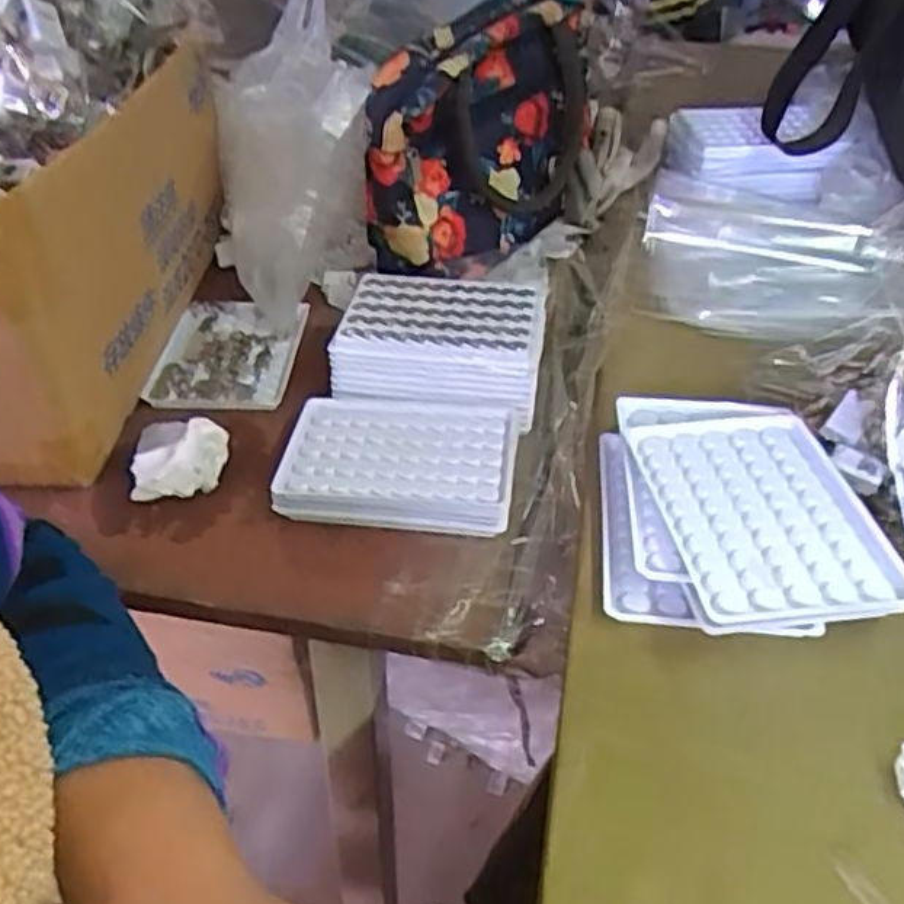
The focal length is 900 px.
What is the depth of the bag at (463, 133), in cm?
67.3
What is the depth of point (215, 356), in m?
0.63
